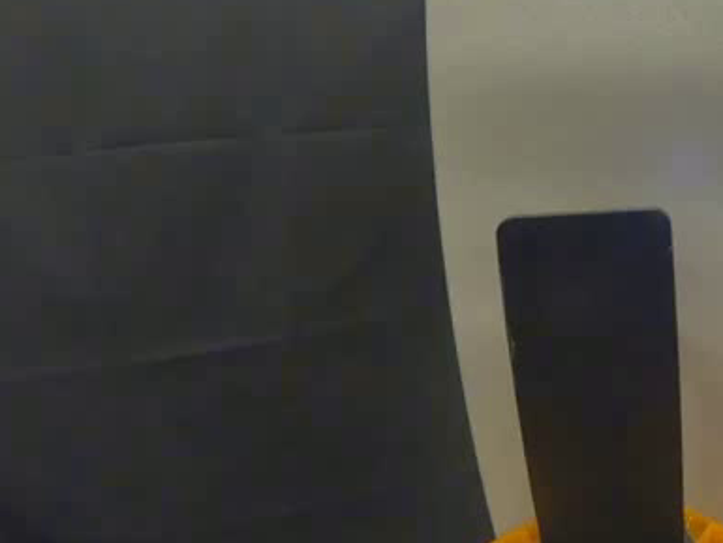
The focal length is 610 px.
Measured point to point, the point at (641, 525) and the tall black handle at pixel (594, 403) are 3 centimetres apart.
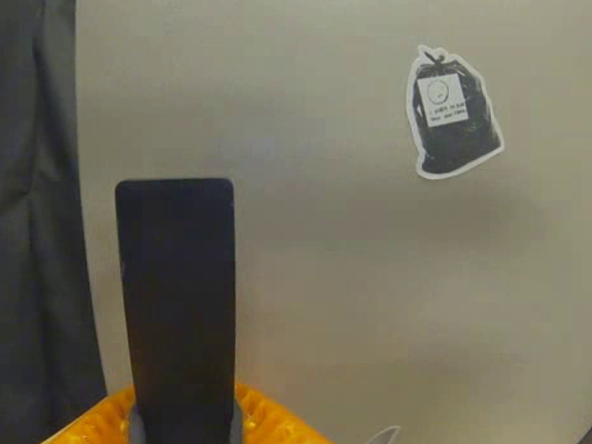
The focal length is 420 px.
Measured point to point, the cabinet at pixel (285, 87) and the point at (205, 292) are 8 centimetres apart.
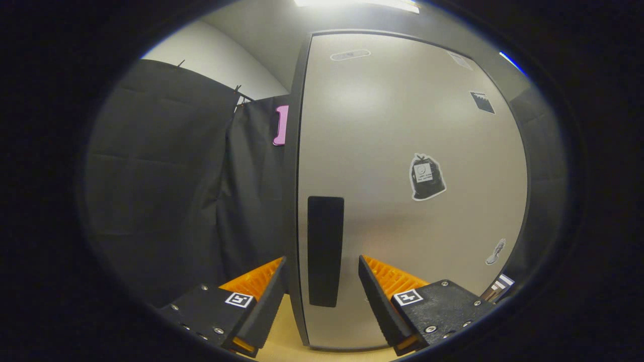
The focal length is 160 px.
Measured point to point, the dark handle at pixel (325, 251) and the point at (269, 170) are 86 centimetres apart.
